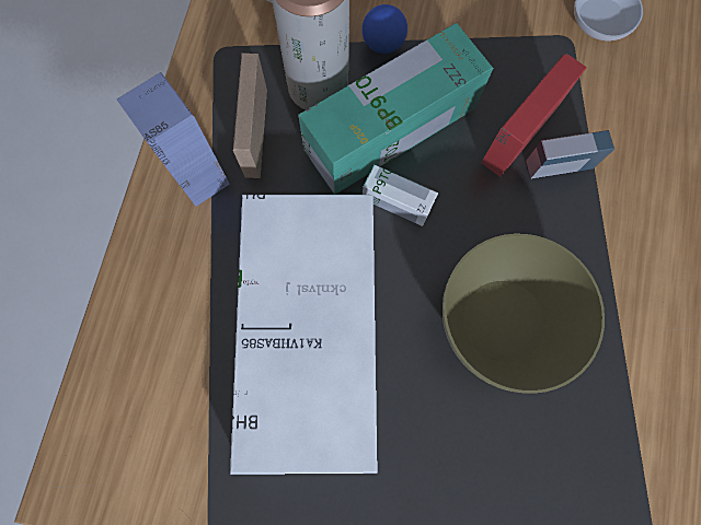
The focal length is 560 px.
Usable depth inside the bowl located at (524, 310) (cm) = 5
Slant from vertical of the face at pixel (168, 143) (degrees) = 0
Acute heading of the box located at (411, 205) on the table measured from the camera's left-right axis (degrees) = 25
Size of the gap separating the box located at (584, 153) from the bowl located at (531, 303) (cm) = 7
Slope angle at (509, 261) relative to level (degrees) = 58
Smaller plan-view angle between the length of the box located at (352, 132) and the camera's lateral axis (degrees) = 33
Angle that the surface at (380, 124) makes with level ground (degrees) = 0
